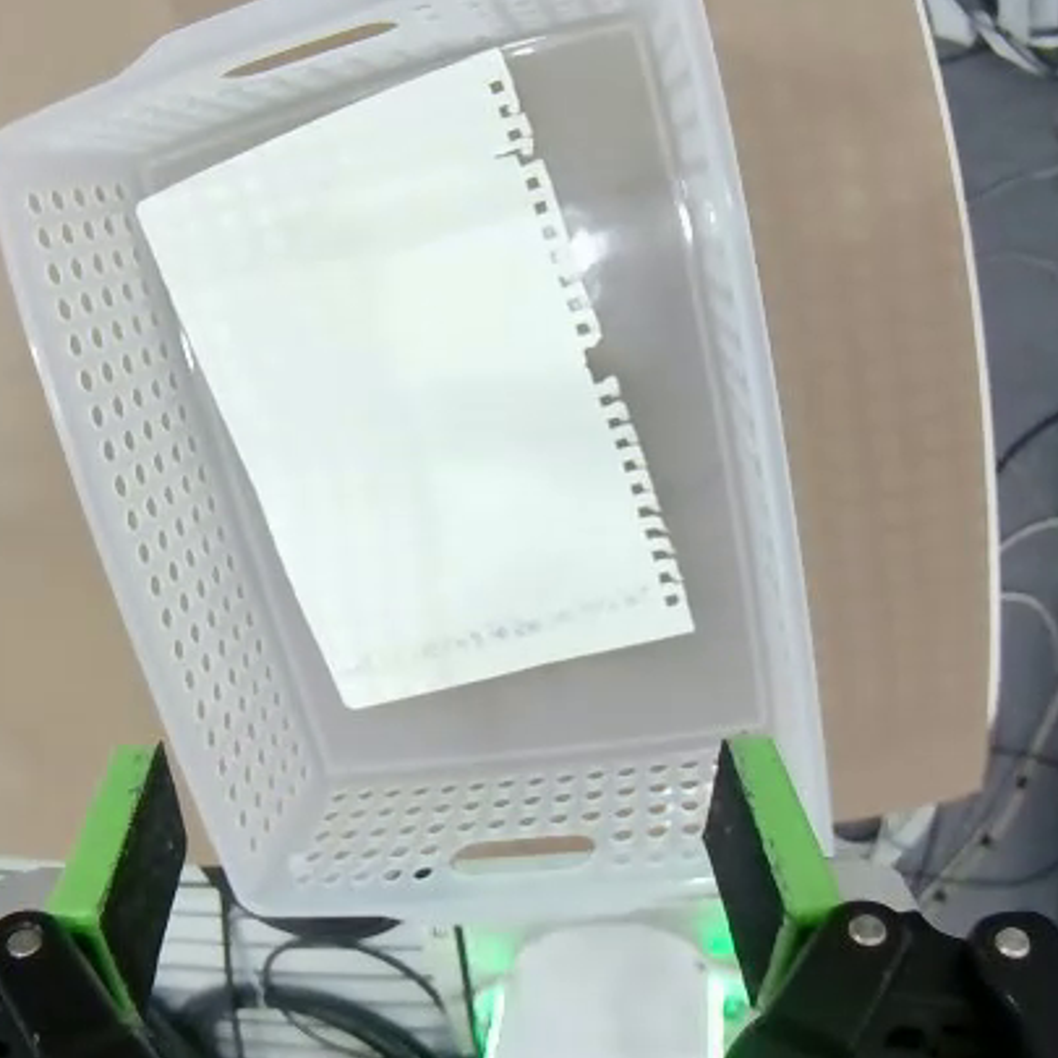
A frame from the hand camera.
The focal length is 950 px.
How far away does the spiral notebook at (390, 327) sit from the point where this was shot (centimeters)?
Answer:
about 32.4 centimeters
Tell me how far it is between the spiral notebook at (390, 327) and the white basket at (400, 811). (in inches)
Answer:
about 7.3 inches
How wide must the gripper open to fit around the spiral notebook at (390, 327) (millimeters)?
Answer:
about 141 millimeters
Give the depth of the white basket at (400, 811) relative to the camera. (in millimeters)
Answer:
about 359 millimeters
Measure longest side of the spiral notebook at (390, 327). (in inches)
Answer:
about 8.4 inches
